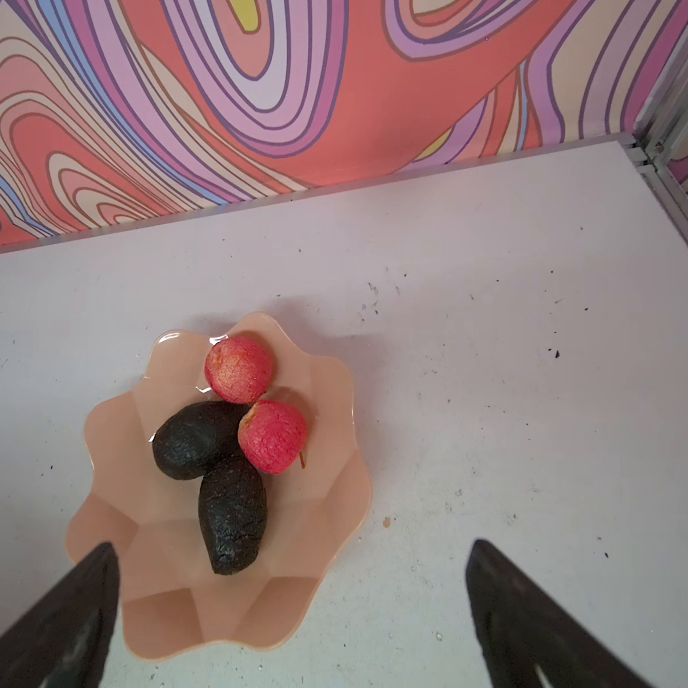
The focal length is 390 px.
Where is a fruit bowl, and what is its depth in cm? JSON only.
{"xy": [188, 608], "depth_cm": 28.7}
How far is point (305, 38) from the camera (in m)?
0.411
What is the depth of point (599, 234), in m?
0.399
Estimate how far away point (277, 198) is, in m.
0.551
